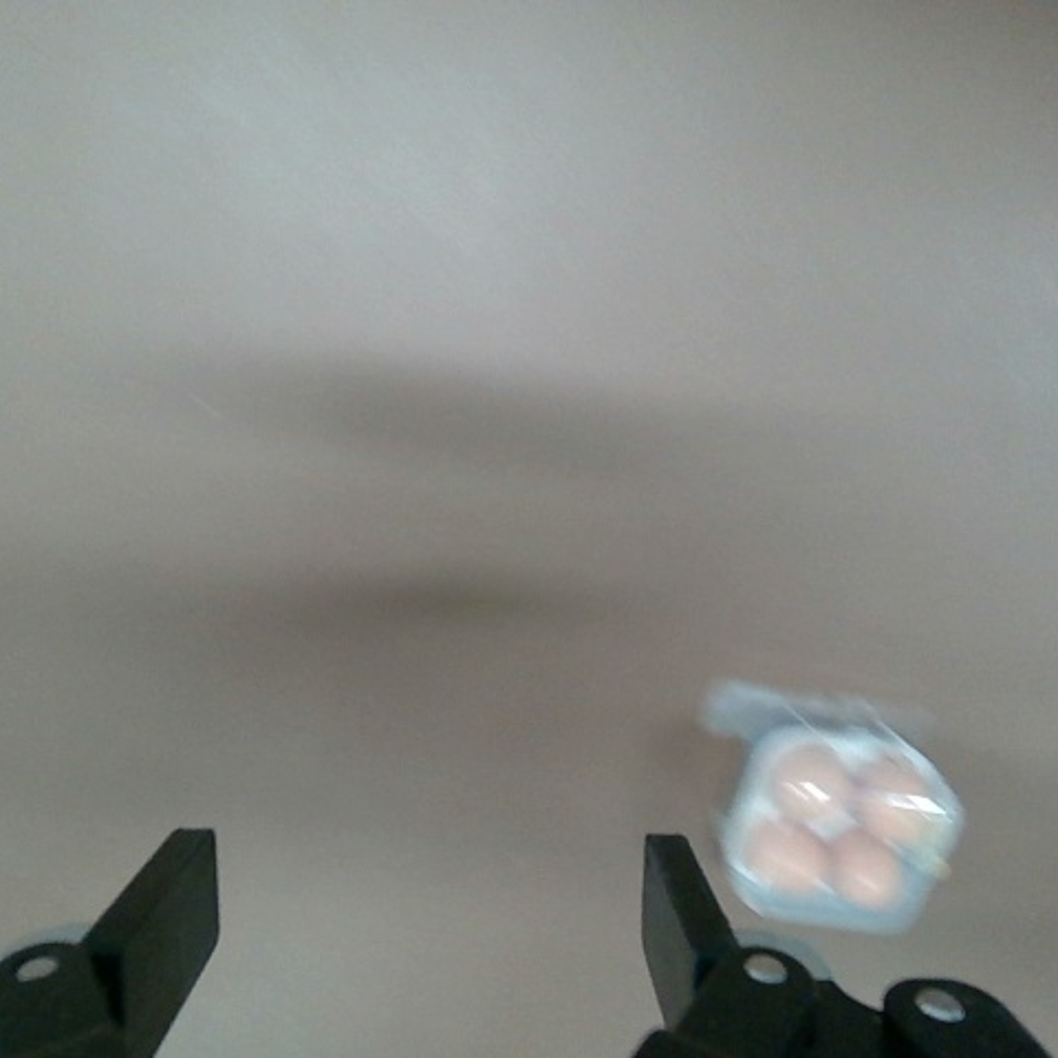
### Give me the width of the egg at x=783, y=854, please. I need it in cm. No need to be exact.
Maybe 5 cm.

### Please report the distance between the lens and the egg at x=783, y=854. I need it in cm. No need to be exact.
46 cm.

